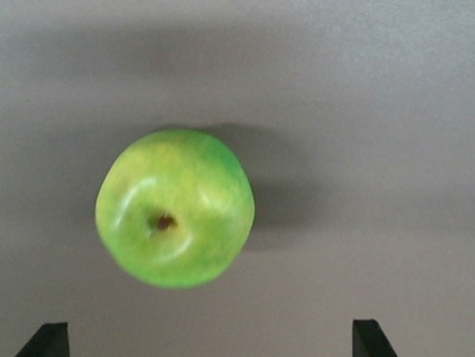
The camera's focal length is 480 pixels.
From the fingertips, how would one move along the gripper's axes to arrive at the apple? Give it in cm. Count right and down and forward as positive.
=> (-2.1, -3.0, 6.9)
